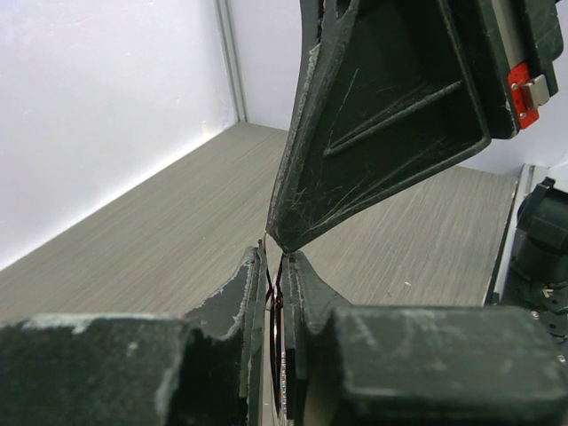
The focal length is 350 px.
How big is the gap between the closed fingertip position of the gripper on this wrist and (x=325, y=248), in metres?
0.422

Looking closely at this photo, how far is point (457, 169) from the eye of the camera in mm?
710

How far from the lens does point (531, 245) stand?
44.3 centimetres

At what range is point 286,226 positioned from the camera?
12.0cm

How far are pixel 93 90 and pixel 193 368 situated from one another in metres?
0.777

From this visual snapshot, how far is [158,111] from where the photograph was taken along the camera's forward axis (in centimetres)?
80.3

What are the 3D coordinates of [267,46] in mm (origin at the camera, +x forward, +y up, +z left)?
(858, 416, 43)

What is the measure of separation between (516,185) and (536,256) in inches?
10.16

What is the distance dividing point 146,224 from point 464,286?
1.801 feet

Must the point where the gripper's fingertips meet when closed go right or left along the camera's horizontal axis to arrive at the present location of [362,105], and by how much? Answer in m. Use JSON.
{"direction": "right", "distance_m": 0.028}

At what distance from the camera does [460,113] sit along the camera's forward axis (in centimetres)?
11.2

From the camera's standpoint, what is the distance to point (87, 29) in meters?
0.631

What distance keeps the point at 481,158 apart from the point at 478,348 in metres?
0.813

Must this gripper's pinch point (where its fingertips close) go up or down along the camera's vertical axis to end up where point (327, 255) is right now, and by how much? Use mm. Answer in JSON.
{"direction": "down", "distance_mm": 45}

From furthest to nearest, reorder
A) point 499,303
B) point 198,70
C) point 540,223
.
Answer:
point 198,70, point 499,303, point 540,223

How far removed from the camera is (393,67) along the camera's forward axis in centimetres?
11.0

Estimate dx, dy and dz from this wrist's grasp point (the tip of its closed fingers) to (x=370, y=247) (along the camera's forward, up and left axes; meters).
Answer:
(0.407, -0.033, -0.140)

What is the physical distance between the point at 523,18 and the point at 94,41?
0.744 meters

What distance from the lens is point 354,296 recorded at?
484mm

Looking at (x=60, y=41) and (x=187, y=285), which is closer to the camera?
(x=187, y=285)

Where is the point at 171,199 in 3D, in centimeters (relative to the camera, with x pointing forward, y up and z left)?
(72.3, 3.3, 23.5)

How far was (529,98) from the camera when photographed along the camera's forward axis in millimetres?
105

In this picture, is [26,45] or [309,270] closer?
[309,270]

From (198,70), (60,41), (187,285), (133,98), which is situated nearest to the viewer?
(187,285)

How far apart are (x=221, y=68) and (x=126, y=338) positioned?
3.255ft

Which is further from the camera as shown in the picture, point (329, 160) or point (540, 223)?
point (540, 223)

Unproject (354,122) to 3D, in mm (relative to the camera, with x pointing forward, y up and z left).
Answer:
(113, 30, -23)
